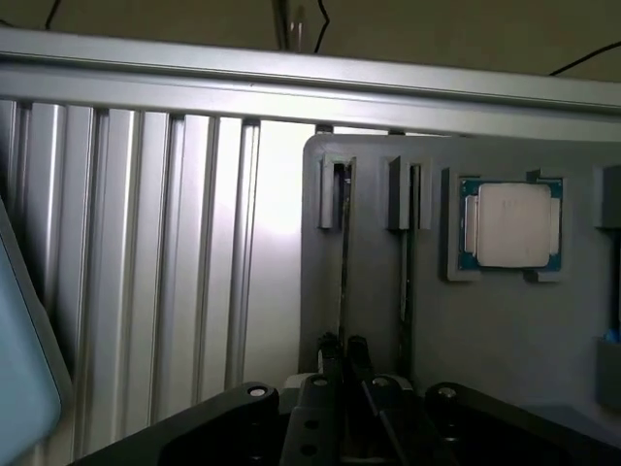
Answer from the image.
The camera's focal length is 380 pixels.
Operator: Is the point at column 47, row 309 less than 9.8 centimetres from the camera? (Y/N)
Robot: N
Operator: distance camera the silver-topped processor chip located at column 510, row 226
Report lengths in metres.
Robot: Looks like 0.189 metres.
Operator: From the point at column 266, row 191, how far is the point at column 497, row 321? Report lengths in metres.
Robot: They're about 0.141 metres apart.
